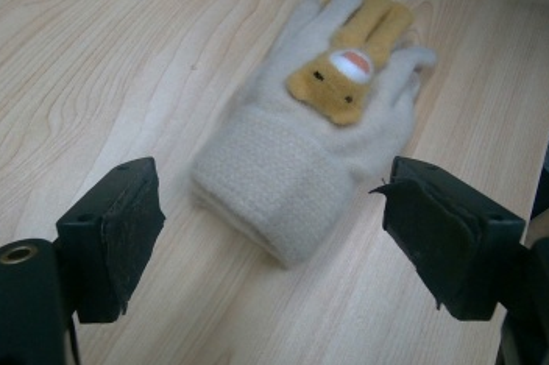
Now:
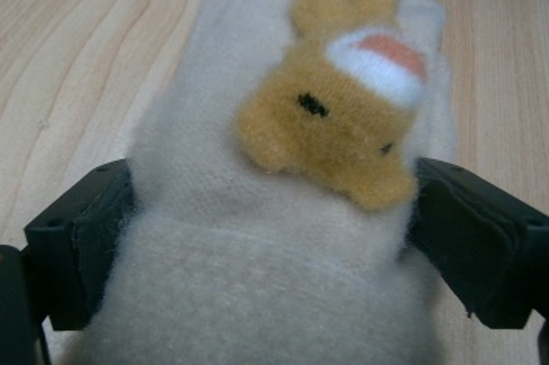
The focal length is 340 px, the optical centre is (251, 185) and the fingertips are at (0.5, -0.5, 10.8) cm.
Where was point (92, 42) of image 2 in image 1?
[221, 26]
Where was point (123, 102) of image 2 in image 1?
[235, 63]
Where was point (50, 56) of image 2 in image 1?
[199, 30]
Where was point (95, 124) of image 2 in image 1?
[220, 72]
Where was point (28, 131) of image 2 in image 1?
[186, 69]
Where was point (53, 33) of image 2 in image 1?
[201, 17]
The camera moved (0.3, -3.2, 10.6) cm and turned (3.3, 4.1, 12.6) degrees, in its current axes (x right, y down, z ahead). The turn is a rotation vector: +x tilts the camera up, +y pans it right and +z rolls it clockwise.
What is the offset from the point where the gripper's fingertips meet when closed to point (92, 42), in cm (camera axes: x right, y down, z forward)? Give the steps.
In image 1: (221, 26)
Lens distortion: small
Without the rotation = (221, 26) rotated by (-3.3, -4.1, -12.6) degrees = (166, 60)
Shift in x = 166 − 92 = 74 px
Pixels from centre = 166 − 251 = -85 px
Depth = (focal length × move right − pixels from centre × move ahead) / shift = (340 × 0.3 − (-85) × 10.6) / 74 = (102 − (-901)) / 74 = 1003 / 74 = 13.6 cm
Right of the camera = (x − centre x) × depth / focal length = (92 − 251) × 13.6 / 340 = -6.4 cm
Down from the camera = (y − centre y) × depth / focal length = (42 − 185) × 13.6 / 340 = -5.7 cm
Offset = (right, down, depth) − fingertips = (-6.4, -5.7, 13.6) − (0.5, -0.5, 10.8) = (-6.9, -5.2, 2.8) cm
If I closed now, would that point be between the fingertips? no
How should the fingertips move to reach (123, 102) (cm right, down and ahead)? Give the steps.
In image 1: (235, 63)
Lens distortion: small
Without the rotation = (235, 63) rotated by (-3.3, -4.1, -12.6) degrees = (187, 93)
Shift in x = 187 − 123 = 64 px
Pixels from centre = 187 − 251 = -64 px
Depth = (focal length × move right − pixels from centre × move ahead) / shift = (340 × 0.3 − (-64) × 10.6) / 64 = (102 − (-678.4)) / 64 = 780.4 / 64 = 12.2 cm
Right of the camera = (x − centre x) × depth / focal length = (123 − 251) × 12.2 / 340 = -4.6 cm
Down from the camera = (y − centre y) × depth / focal length = (102 − 185) × 12.2 / 340 = -3.0 cm
Offset = (right, down, depth) − fingertips = (-4.6, -3.0, 12.2) − (0.5, -0.5, 10.8) = (-5.1, -2.5, 1.4) cm
If I closed now, would that point be between the fingertips? no
